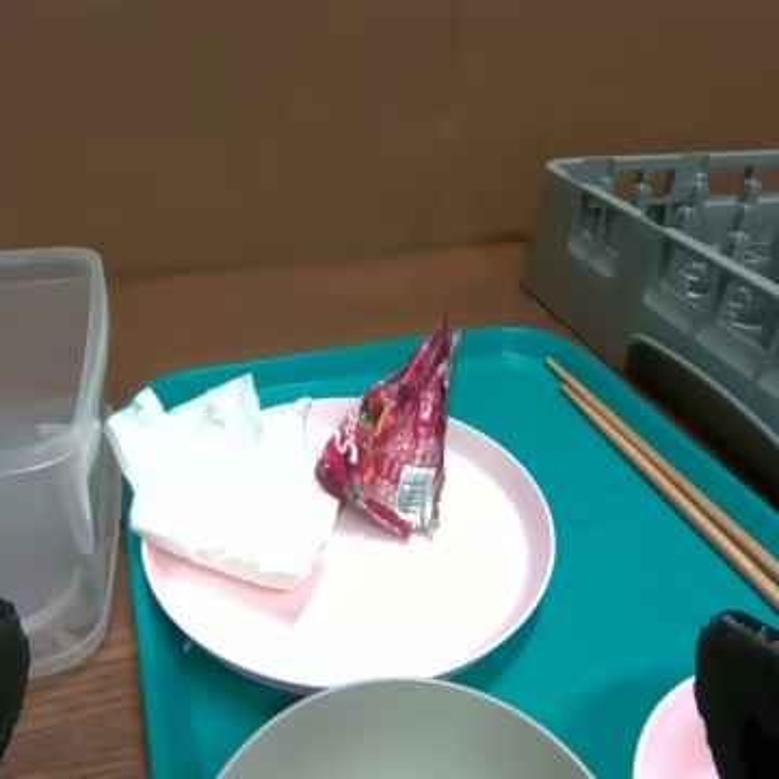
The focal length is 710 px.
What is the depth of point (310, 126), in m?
0.573
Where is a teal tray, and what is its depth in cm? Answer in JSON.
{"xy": [596, 656], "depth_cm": 28.8}
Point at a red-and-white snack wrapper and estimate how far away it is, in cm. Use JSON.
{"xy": [379, 468], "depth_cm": 34.1}
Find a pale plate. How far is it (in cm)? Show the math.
Pixel: (403, 606)
Edge pixels: (205, 646), (548, 507)
Size in the image = √((548 - 205)² + (646 - 507)²) = 370 px
Real size ≈ 16.7 cm
Depth = focal length · real size / size in the image = 710 · 16.7 / 370 = 32.0 cm
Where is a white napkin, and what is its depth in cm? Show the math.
Pixel: (236, 509)
Edge pixels: (131, 510), (315, 463)
Size in the image = √((315 - 131)² + (510 - 463)²) = 190 px
Real size ≈ 8.3 cm
Depth = focal length · real size / size in the image = 710 · 8.3 / 190 = 31.0 cm
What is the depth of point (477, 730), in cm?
22.2
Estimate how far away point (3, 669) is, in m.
0.089
